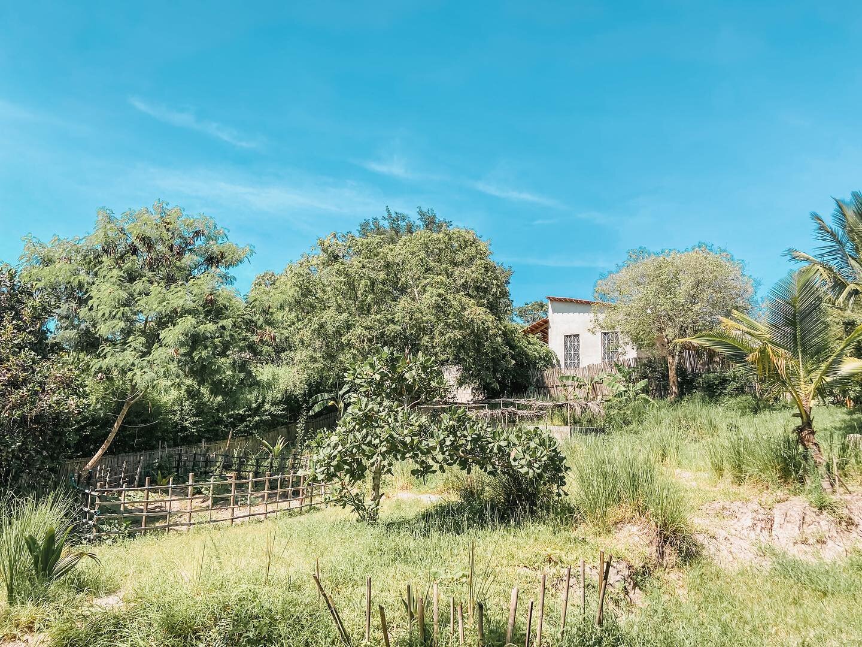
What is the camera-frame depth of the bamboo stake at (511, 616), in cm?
376.4
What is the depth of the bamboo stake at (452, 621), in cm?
407.8
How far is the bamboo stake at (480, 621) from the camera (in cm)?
365.7
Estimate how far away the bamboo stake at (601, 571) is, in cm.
457.8
